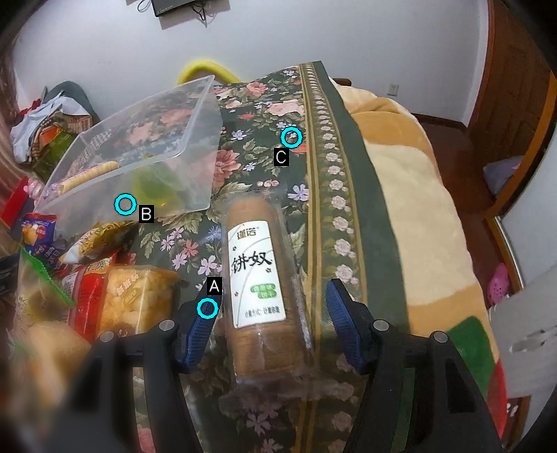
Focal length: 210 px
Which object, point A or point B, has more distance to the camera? point B
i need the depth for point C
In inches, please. 8.8
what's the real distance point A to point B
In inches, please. 5.5
